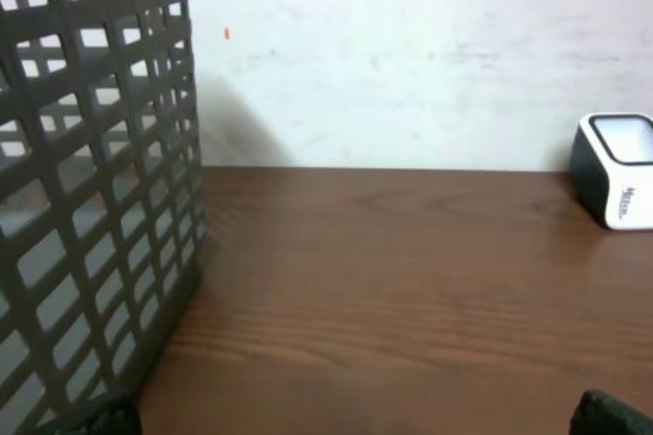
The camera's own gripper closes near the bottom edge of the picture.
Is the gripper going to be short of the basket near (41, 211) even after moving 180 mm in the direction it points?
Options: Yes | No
No
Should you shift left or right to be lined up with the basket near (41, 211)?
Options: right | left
left
